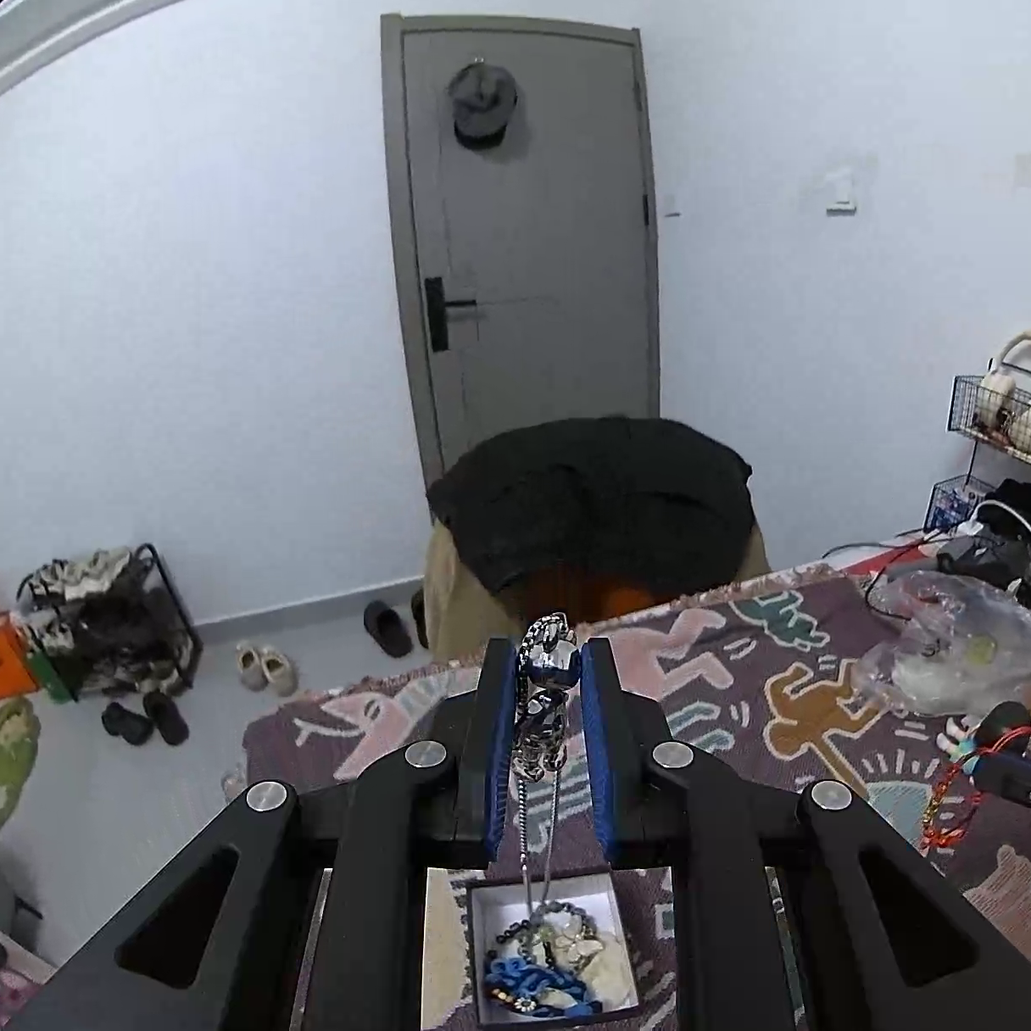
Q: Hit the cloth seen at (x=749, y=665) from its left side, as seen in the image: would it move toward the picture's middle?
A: No
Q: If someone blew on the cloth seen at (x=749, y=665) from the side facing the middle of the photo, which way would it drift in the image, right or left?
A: Right
